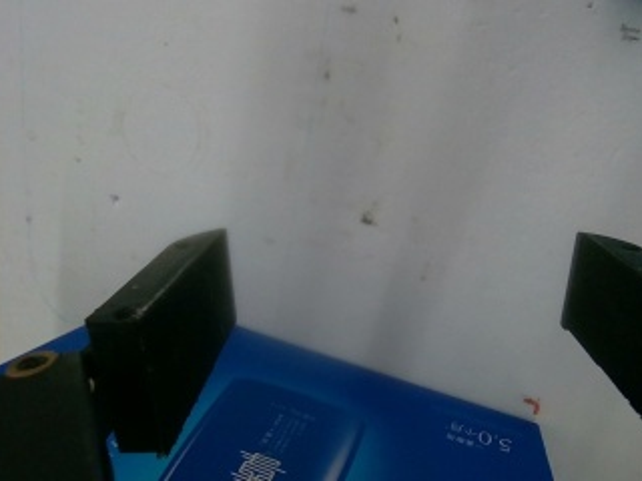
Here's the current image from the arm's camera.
Which one is closer up, pixel column 151, row 213 or pixel column 293, row 33? Answer: pixel column 293, row 33
What's the camera depth reading for pixel column 368, row 365? Use centimeters. Answer: 24.9 centimeters
Judging from the image, how far is pixel column 293, row 33 from pixel column 151, row 213? Use centimeters. Answer: 13.3 centimeters
From the camera, how far is pixel column 43, row 373? Use centimeters. Answer: 6.9 centimeters
Along the viewing direction, how far away is pixel column 426, row 341? Use centimeters. Answer: 23.6 centimeters
